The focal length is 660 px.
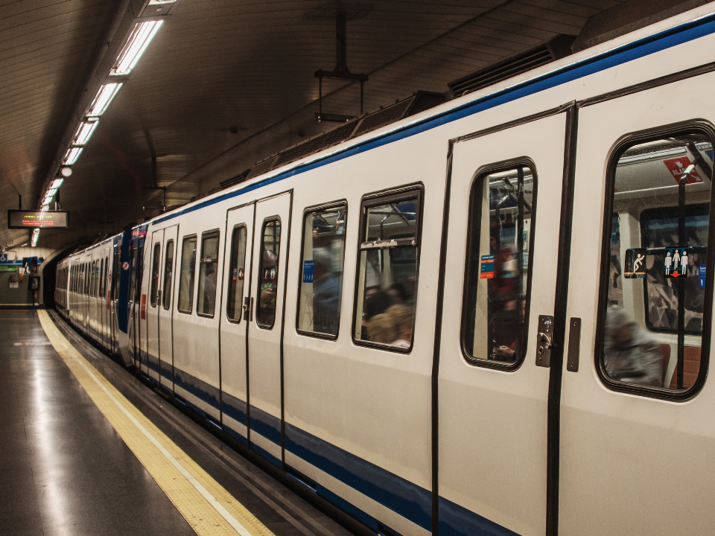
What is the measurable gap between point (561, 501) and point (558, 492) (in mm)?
34

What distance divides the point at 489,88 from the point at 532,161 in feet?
1.78

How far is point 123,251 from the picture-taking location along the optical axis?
505 inches

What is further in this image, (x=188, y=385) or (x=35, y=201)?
(x=35, y=201)

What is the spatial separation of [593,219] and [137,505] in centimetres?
390

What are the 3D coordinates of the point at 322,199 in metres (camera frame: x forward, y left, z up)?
(4.80, 0.26, 0.50)

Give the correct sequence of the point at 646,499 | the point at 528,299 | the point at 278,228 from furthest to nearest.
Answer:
the point at 278,228
the point at 528,299
the point at 646,499

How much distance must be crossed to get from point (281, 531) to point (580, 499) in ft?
7.87

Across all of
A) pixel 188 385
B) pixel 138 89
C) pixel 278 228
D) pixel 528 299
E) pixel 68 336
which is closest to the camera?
pixel 528 299

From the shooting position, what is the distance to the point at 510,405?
9.39 feet

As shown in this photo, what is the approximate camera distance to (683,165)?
2.31 meters

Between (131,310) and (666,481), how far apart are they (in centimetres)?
1087

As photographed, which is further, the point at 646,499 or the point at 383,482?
the point at 383,482

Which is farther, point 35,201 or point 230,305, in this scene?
point 35,201

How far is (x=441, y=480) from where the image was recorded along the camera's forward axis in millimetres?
3328

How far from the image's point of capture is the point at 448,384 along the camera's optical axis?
3.27 meters

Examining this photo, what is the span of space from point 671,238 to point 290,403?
341cm

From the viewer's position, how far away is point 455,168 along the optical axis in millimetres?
3365

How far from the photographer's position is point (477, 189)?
10.6ft

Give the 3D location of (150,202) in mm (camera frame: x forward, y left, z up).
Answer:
(27297, 8495, 2710)

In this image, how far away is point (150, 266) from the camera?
10438mm

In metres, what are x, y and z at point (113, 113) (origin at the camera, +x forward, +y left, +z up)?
(12.84, 4.72, 2.99)

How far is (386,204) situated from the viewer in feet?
13.0
